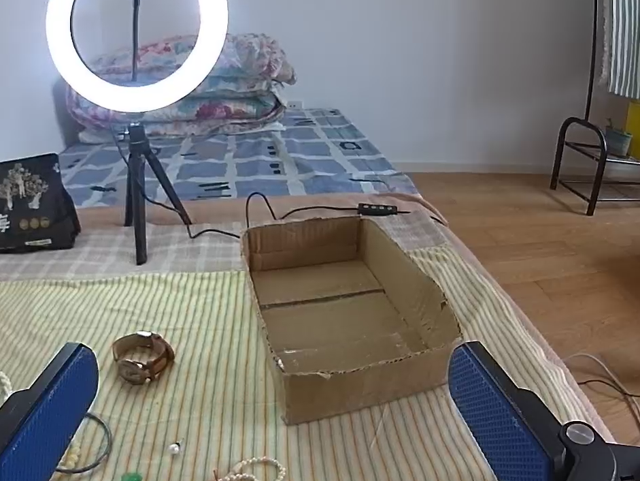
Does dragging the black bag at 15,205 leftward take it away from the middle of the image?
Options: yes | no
yes
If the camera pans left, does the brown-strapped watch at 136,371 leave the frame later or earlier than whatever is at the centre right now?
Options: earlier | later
later
